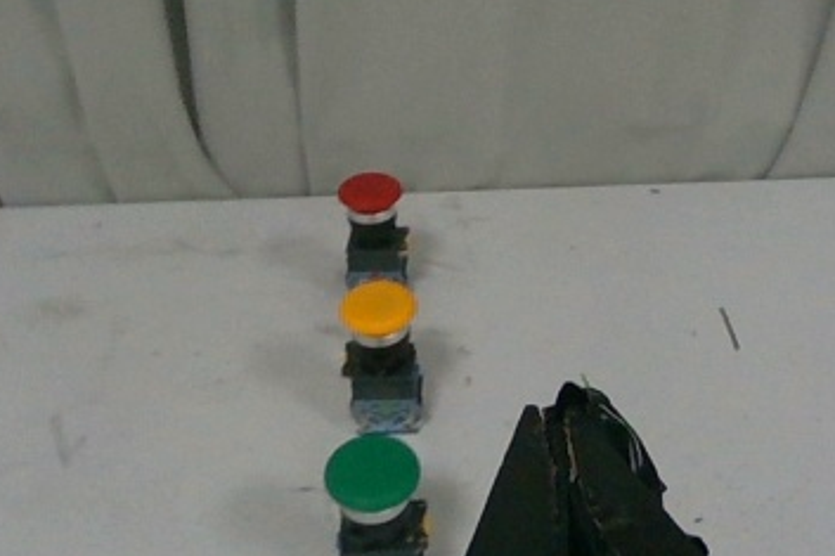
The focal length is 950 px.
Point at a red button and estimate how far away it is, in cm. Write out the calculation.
Pixel: (367, 195)
Edges: (339, 194), (400, 194)
Size in the image = 400 - 339 = 61 px
Real size ≈ 3.6 cm
Distance from the camera = focal length · real size / size in the image = 950 · 3.6 / 61 = 56.1 cm
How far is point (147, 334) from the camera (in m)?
0.56
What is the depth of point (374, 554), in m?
0.38
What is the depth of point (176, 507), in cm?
45.3
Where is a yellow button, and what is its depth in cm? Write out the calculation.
Pixel: (382, 306)
Edges: (341, 311), (415, 311)
Size in the image = 415 - 341 = 74 px
Real size ≈ 3.6 cm
Distance from the camera = focal length · real size / size in the image = 950 · 3.6 / 74 = 46.2 cm
